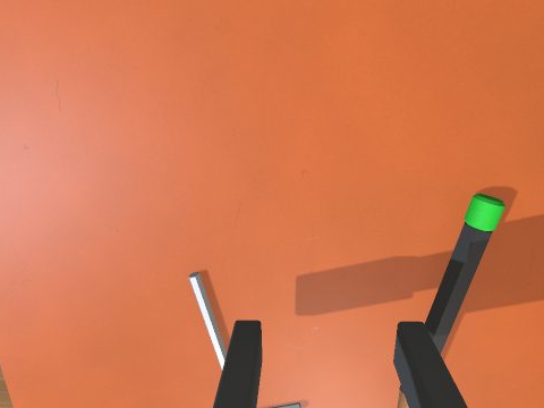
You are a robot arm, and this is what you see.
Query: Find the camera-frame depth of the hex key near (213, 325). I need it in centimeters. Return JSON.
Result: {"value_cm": 12.8}
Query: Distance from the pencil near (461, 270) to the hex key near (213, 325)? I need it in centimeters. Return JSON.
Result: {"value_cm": 8.6}
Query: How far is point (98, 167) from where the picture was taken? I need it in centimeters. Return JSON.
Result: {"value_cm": 11.5}
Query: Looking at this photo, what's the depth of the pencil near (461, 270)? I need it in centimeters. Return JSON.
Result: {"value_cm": 11.0}
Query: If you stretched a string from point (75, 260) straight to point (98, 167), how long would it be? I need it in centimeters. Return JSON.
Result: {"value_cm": 3.5}
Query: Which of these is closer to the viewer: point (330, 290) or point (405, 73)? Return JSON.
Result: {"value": "point (405, 73)"}
